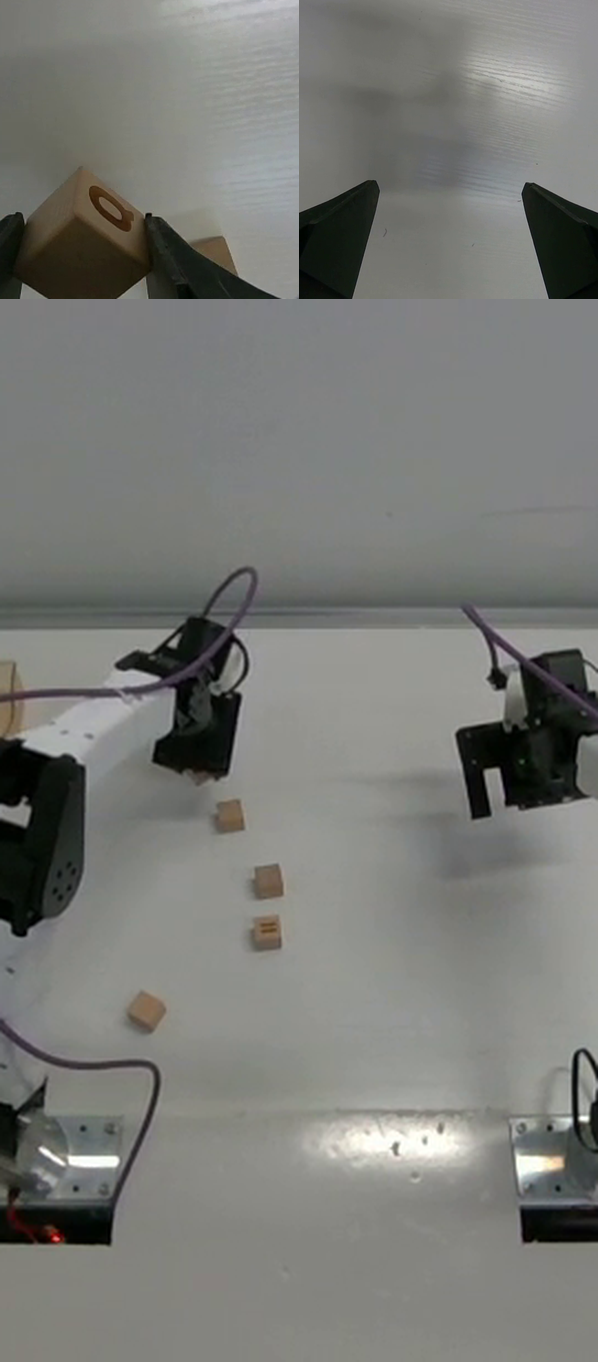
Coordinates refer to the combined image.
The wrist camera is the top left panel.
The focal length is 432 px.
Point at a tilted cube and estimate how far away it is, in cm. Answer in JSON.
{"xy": [82, 260], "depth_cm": 11.9}
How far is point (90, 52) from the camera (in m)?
0.16
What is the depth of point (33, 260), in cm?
12.1
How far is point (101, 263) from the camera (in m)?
0.12
